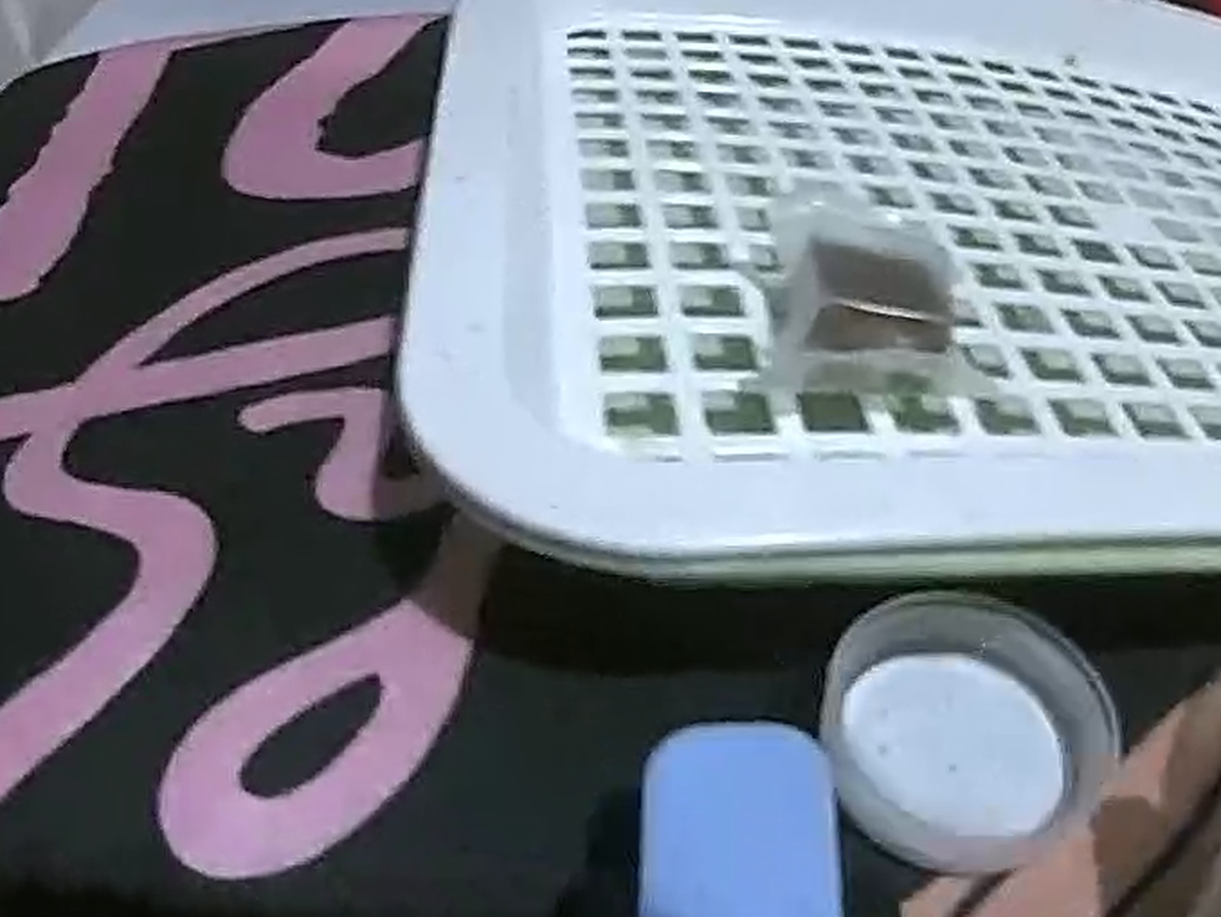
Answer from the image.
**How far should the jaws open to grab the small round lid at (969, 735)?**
4.2 centimetres

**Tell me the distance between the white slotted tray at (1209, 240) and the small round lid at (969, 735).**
17.2 centimetres

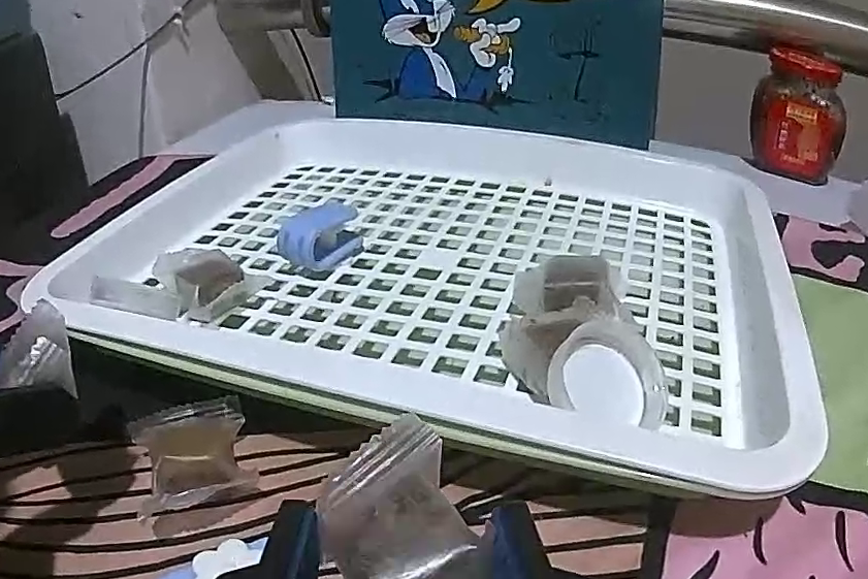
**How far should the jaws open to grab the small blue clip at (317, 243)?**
3.8 centimetres

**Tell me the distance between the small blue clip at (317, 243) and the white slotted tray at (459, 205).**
9.9 centimetres

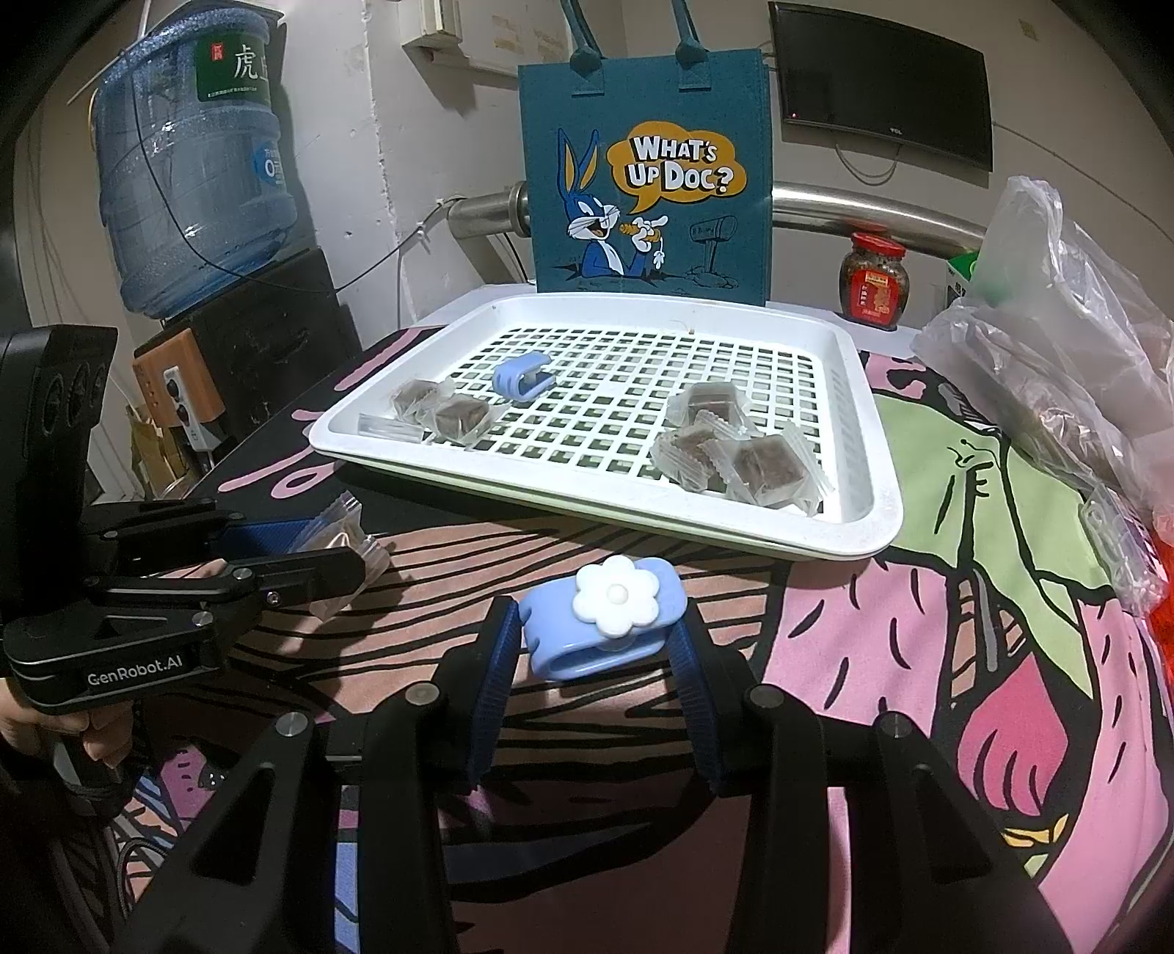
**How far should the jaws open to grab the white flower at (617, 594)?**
1.9 centimetres

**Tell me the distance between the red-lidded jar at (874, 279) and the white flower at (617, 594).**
46.4 centimetres

